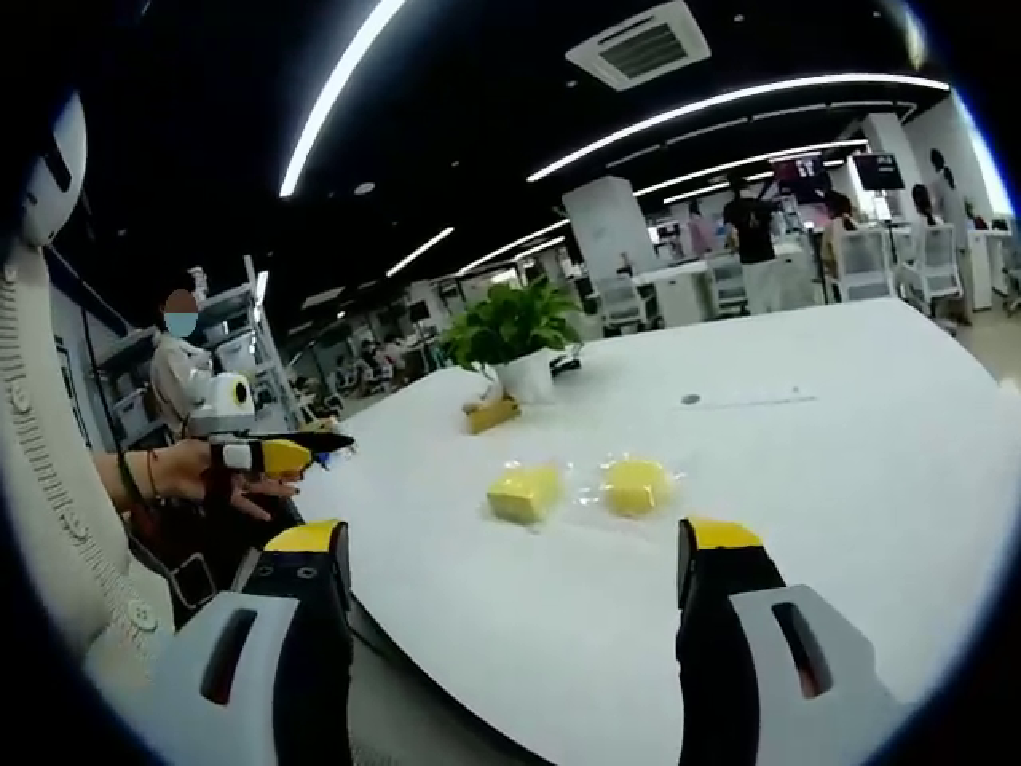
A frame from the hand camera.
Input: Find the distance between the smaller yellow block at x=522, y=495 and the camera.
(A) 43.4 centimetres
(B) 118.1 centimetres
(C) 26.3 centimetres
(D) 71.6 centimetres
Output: A
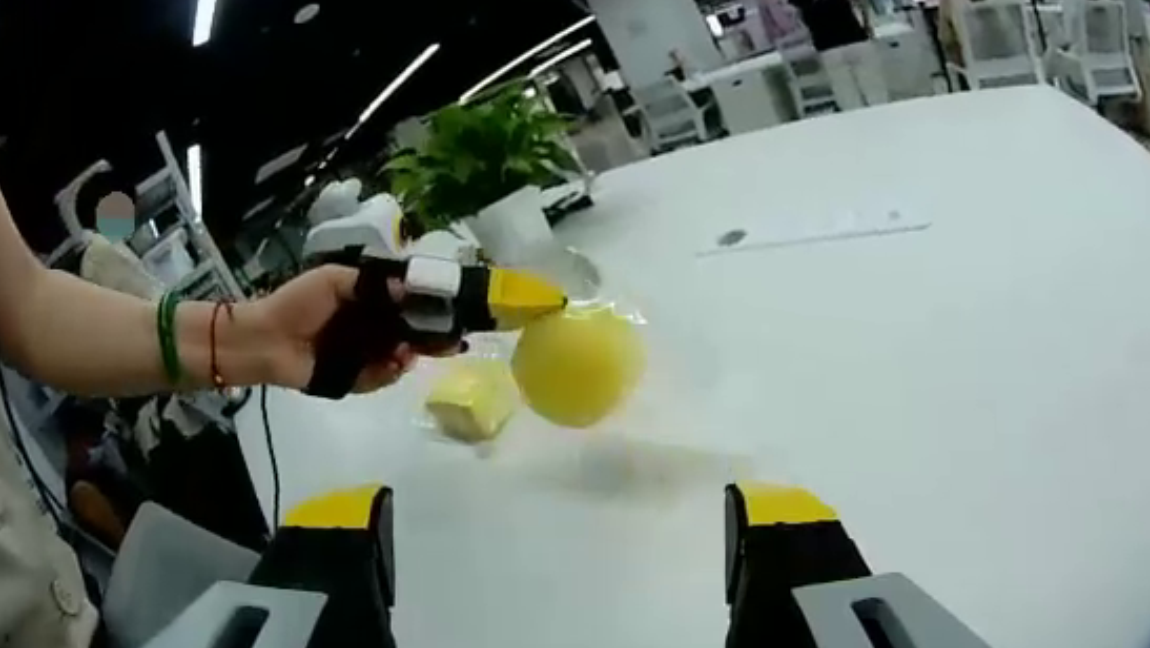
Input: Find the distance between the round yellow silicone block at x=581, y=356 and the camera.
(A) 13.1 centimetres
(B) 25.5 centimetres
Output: B
